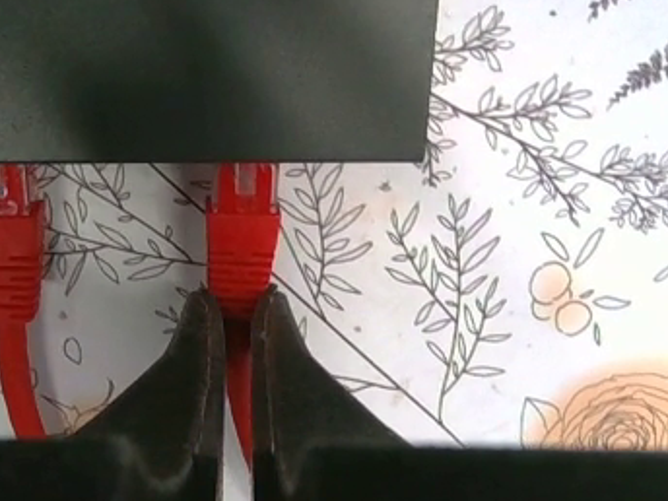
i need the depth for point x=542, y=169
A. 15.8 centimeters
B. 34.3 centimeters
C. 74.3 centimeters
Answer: A
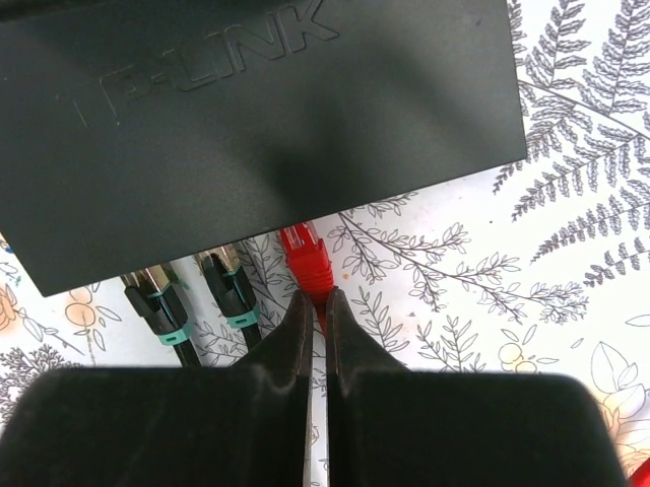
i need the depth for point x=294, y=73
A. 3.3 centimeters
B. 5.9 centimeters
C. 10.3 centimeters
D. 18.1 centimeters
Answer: C
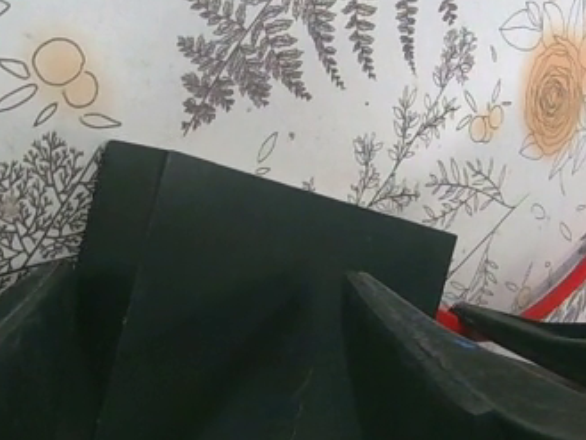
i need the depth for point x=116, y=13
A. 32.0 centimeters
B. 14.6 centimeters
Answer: B
